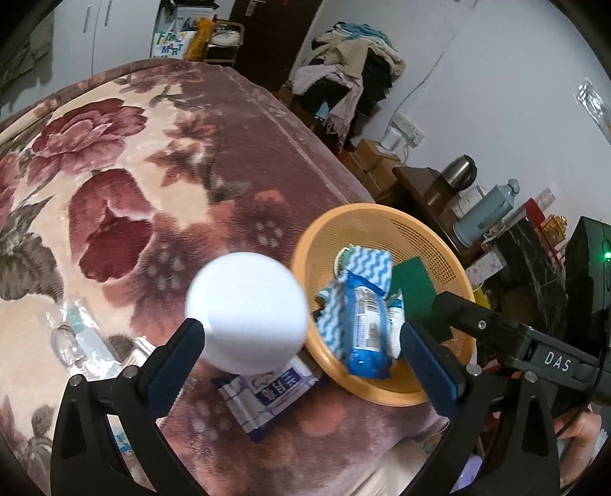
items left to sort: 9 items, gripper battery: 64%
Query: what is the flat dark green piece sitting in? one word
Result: basket
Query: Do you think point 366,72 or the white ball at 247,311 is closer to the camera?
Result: The white ball at 247,311
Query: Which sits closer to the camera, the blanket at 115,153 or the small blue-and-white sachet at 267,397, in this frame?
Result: The small blue-and-white sachet
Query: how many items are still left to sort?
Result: 9 items left
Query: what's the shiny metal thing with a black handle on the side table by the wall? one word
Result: kettle
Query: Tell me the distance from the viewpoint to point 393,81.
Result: 1.203 m
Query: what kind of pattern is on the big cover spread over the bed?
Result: it has big dark red and mauve flowers with leaves on a cream and purplish background.
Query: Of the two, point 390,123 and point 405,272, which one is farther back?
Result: Point 390,123
